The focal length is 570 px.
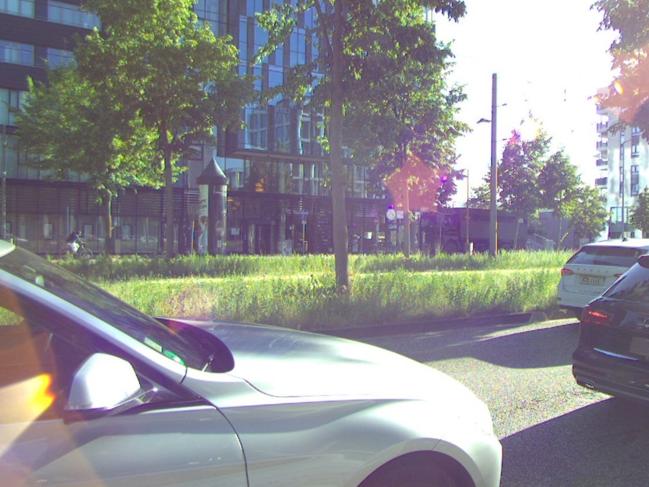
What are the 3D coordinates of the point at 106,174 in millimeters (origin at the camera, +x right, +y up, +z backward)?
(-10150, 3073, -26475)

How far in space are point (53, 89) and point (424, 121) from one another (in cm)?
1766

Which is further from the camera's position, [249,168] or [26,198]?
[249,168]

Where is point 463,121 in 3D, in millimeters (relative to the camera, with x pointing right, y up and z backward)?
(5753, 4846, -23253)

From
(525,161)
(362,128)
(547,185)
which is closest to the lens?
(362,128)

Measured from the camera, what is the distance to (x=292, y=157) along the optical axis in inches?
2007

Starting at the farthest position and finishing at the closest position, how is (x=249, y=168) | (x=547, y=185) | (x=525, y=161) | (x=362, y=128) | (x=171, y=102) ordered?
(x=249, y=168) → (x=525, y=161) → (x=547, y=185) → (x=362, y=128) → (x=171, y=102)

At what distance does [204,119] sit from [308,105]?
11153mm

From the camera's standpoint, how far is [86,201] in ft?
134

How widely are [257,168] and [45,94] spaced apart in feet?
89.9

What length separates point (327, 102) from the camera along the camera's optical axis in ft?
30.2

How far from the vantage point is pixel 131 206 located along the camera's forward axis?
4275cm

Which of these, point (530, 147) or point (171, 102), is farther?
point (530, 147)

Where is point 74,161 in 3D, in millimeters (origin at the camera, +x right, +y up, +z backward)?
(-11212, 3567, -25518)

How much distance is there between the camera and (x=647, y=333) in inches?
166

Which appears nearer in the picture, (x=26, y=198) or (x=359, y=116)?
(x=359, y=116)

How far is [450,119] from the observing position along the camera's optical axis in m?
22.9

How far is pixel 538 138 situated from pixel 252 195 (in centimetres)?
2694

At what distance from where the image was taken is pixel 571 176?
28.1 metres

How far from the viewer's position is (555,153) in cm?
2824

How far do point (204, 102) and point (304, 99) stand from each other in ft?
35.8

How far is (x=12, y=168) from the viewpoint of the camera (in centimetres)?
3901

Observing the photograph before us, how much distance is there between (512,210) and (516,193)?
2070 millimetres
